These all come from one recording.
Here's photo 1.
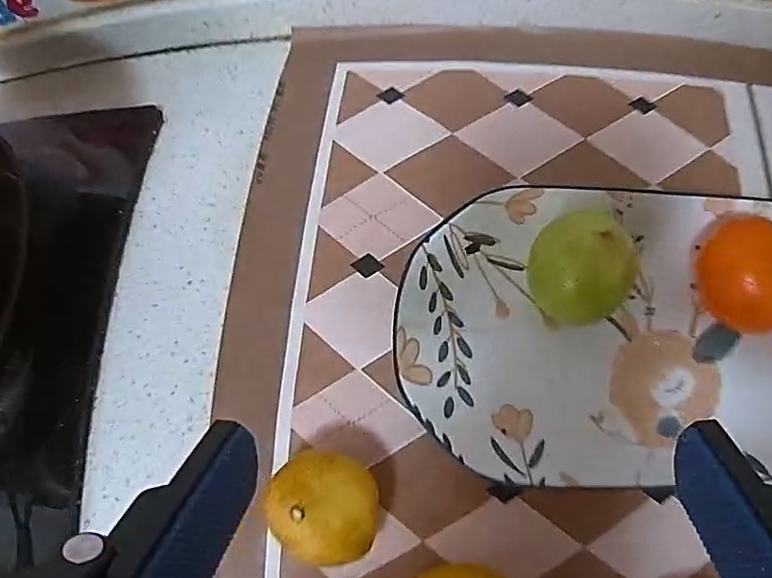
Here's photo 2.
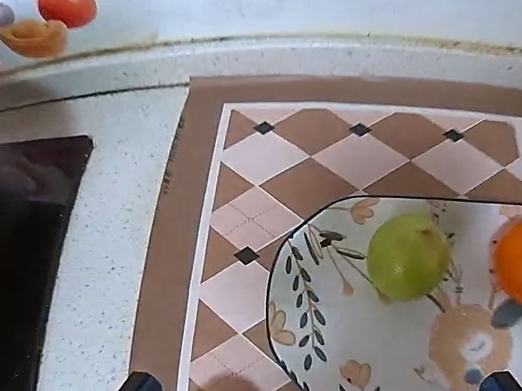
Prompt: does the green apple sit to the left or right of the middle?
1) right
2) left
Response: 1) right

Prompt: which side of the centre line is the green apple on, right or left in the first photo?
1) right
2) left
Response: 1) right

